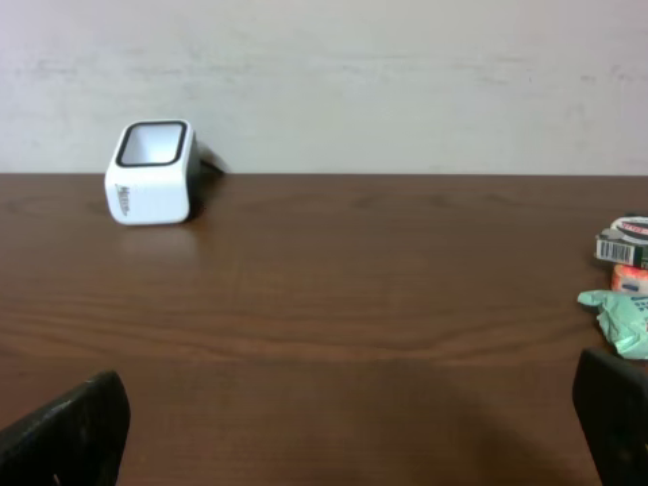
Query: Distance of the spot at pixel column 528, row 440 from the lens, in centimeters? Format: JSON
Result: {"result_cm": 26}
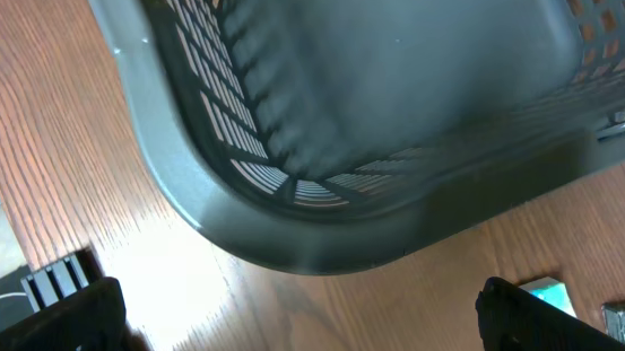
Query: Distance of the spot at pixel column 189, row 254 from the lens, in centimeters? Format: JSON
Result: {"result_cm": 39}
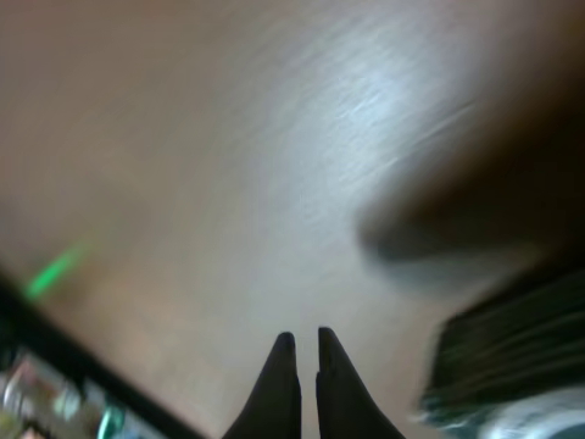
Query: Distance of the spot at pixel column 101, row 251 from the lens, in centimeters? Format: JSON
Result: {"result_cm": 18}
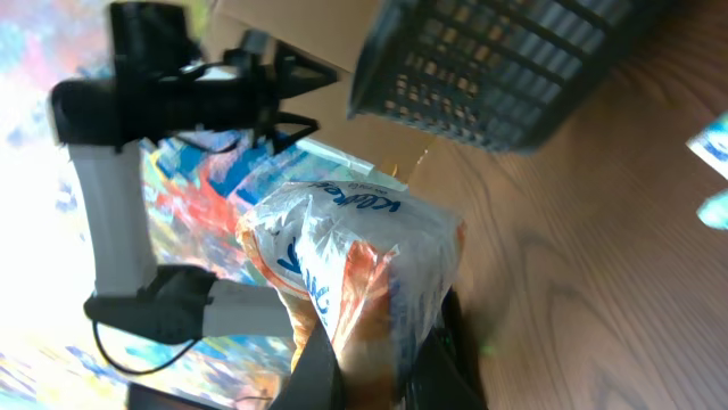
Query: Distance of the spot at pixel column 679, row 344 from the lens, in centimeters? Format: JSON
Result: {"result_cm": 29}
